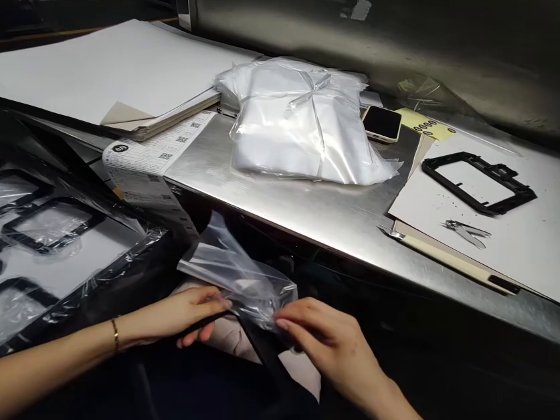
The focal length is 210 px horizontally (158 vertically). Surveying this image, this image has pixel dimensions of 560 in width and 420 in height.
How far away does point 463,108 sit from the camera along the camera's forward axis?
546mm

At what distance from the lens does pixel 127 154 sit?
0.814 feet

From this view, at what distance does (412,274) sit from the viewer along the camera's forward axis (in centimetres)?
25.7

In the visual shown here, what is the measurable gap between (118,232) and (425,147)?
664 mm

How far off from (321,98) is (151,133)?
0.909 feet

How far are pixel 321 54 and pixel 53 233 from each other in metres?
0.800

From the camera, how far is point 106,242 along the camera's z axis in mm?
408

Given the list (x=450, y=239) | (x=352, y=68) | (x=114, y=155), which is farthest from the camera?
(x=352, y=68)

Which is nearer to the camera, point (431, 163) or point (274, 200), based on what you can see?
point (274, 200)

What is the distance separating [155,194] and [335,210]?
0.257m

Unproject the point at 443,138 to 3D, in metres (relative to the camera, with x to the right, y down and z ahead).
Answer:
(0.320, -0.189, 0.458)

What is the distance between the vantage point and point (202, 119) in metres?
0.327

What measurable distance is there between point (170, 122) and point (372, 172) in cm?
30.5

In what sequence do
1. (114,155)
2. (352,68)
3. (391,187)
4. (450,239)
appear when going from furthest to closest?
(352,68), (391,187), (450,239), (114,155)

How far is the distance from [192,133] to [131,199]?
0.173 metres

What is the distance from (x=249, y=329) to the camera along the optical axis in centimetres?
24.1

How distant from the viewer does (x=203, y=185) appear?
0.834 feet

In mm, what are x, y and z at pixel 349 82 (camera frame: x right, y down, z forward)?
(135, -332, 419)

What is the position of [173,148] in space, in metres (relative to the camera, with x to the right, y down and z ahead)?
(-0.150, -0.116, 0.275)

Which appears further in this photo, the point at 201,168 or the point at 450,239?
the point at 450,239

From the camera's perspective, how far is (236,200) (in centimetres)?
25.5

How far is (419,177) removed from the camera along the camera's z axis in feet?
1.197
